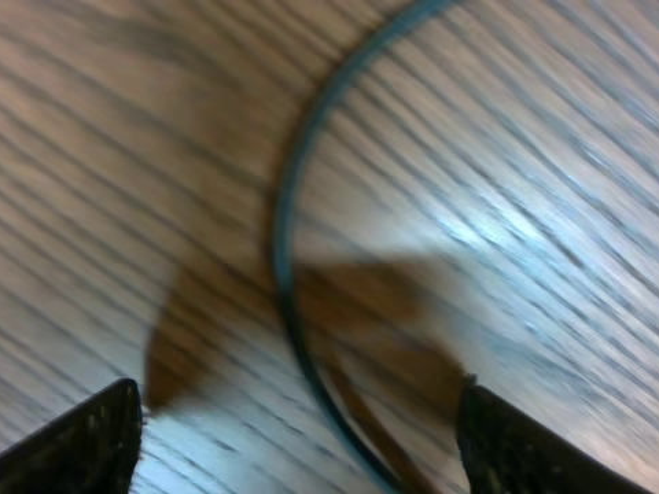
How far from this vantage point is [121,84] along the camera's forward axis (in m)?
0.090

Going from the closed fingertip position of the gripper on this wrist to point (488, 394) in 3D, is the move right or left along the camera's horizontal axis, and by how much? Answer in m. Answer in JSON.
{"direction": "right", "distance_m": 0.037}

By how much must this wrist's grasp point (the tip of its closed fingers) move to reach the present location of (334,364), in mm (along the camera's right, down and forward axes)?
(7, -8, 5)

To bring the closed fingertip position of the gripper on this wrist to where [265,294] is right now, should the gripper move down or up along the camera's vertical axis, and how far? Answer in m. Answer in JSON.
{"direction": "up", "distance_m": 0.023}

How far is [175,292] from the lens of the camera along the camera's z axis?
0.318 feet

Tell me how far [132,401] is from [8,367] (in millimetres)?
35

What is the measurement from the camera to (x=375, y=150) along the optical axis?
92 millimetres

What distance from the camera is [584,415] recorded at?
102 millimetres

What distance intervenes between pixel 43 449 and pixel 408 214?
0.075 metres

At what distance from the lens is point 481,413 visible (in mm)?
88

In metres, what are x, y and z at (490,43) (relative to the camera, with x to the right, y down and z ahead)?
(0.032, -0.040, 0.089)

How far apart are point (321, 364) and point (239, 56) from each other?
0.221 ft

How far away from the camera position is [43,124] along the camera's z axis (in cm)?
9.1

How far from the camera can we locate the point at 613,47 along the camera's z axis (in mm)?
89

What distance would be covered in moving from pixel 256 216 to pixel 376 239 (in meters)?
0.026

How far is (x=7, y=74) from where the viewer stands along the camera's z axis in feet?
0.293

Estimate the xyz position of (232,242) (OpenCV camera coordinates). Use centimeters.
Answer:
(-2.1, -0.1, 9.5)

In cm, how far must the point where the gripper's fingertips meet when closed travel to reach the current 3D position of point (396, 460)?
2.8

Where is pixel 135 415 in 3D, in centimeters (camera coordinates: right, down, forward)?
(-4.2, 3.6, 9.3)

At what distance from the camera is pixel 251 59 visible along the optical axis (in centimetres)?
8.9

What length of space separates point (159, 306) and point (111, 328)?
1.3cm
